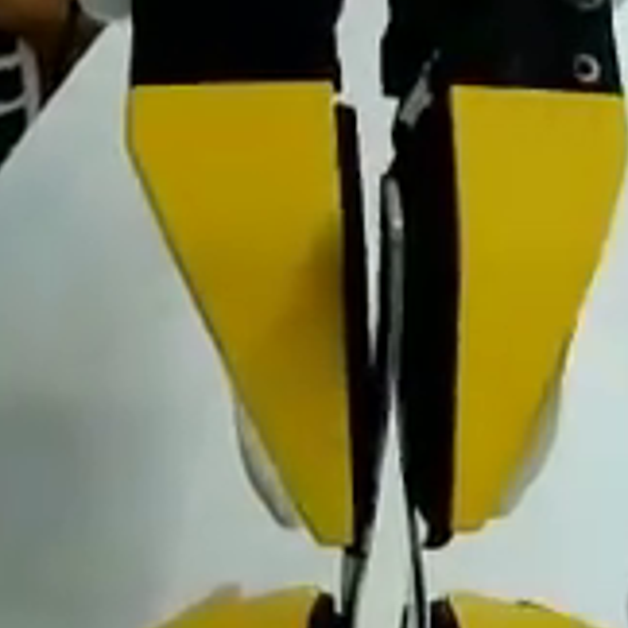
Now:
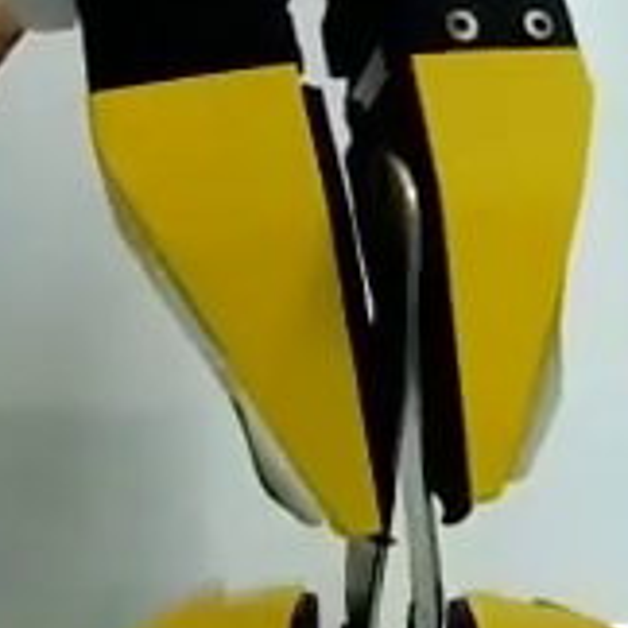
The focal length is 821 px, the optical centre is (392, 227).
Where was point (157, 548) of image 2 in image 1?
hidden
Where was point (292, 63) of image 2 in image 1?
moved
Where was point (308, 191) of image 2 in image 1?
moved
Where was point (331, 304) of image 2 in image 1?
moved
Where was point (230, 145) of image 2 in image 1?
moved
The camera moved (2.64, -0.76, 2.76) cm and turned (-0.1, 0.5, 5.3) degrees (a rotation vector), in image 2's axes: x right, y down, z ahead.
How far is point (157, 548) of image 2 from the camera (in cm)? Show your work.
In image 1: hidden, so can't triangulate
Estimated depth ≈ 16.1 cm
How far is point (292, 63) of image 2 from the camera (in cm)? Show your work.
In image 1: it moved, so can't triangulate
Estimated depth ≈ 7.8 cm
